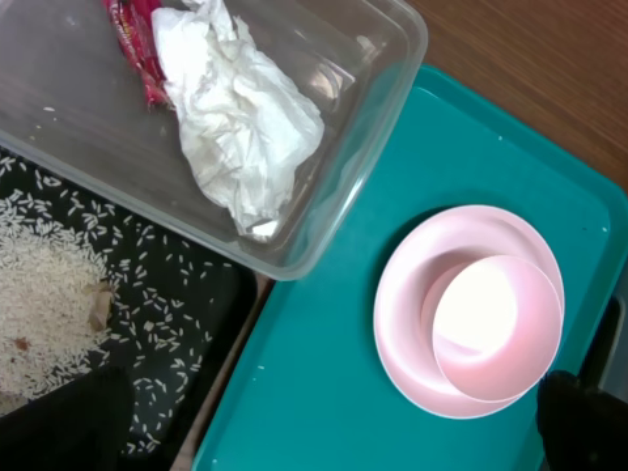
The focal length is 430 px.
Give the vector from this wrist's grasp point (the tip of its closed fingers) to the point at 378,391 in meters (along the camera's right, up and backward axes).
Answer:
(0.053, -0.103, -0.274)

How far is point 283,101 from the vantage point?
0.307 m

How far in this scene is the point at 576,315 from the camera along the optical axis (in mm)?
405

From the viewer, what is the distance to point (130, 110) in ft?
1.052

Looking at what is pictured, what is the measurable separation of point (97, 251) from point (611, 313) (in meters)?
0.459

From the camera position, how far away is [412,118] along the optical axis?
366mm

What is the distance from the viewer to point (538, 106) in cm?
39.3

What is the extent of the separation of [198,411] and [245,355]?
57 mm

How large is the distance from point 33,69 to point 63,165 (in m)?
0.124

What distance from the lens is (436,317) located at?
348 millimetres

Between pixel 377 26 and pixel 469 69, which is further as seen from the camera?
pixel 469 69

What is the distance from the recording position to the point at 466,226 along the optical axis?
14.52 inches

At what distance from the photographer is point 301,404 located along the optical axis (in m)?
0.357

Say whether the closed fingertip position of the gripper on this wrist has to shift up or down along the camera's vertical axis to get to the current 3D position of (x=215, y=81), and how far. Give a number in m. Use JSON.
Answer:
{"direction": "up", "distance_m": 0.139}

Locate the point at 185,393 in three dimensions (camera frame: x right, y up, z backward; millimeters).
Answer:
(-101, -124, -338)

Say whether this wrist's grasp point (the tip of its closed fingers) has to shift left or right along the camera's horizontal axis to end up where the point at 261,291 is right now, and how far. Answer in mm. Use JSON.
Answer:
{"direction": "left", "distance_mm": 46}

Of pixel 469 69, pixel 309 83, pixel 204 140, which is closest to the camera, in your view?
pixel 204 140

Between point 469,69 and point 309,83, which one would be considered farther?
point 469,69

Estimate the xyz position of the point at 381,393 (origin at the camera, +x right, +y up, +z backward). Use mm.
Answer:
(60, -139, -370)

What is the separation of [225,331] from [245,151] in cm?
14.3

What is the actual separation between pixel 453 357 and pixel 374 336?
0.279 feet

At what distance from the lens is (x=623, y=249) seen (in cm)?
39.9

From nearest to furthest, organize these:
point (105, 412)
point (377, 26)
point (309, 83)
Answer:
point (105, 412) → point (377, 26) → point (309, 83)

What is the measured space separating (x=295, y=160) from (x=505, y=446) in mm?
336

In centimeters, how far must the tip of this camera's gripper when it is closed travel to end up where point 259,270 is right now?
15.8

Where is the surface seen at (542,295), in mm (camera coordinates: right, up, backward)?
(204, -53, -367)
